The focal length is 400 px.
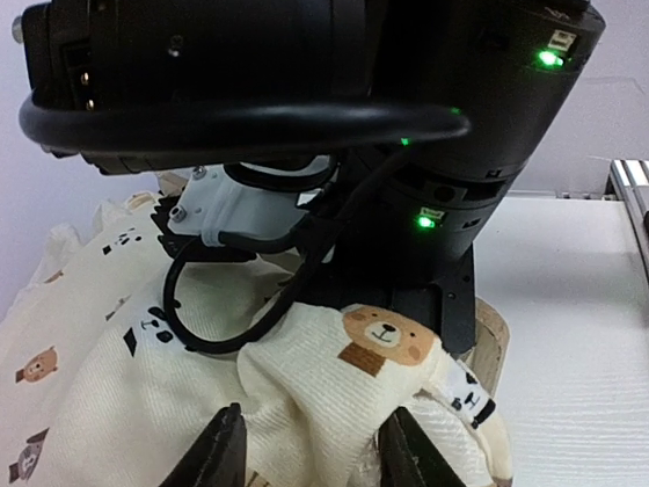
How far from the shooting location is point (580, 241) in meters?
0.377

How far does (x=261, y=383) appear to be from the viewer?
11.3 cm

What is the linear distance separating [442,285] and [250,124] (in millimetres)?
107

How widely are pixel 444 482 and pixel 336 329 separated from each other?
60mm

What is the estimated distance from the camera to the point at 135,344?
0.148 metres

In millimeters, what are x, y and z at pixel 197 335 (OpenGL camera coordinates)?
(-50, -37, -147)

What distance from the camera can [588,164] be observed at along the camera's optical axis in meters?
0.420

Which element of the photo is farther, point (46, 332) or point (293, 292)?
point (46, 332)

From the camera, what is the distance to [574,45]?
63 mm

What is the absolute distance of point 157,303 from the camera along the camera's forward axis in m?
0.161

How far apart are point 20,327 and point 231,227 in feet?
0.840

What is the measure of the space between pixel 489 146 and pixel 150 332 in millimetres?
142

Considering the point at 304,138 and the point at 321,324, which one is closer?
the point at 304,138

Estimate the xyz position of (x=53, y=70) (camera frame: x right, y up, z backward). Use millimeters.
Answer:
(-45, 28, -51)

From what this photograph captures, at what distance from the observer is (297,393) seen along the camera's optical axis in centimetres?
10.1

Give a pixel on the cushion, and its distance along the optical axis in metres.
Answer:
[338,393], 0.096 metres

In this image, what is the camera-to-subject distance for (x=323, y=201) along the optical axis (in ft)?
0.437

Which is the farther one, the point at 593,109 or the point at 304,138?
the point at 593,109
